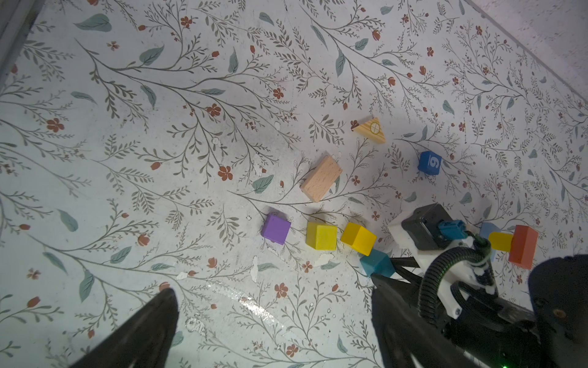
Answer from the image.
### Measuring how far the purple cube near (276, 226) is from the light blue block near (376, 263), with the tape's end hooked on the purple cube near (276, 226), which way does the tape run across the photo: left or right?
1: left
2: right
2

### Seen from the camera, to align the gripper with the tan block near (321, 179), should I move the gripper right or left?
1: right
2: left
1

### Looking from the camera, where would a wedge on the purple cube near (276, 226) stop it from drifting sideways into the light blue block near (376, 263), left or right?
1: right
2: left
1

